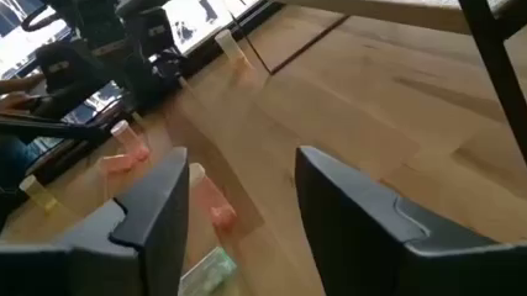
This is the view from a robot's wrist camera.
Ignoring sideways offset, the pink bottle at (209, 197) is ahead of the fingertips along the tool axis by 25.5 cm.
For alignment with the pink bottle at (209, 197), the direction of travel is left.
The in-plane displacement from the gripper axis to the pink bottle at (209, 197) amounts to 1.4 cm to the left and 18.9 cm down.
